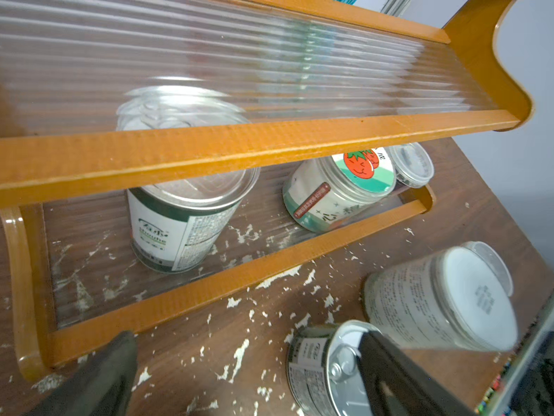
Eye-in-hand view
which way to nudge the arm for the silver tin near (323, 371), left or right
right
how far is the silver tin near (323, 371) in front of gripper along the direction its pointing
Give it in cm.
around 4.5 cm
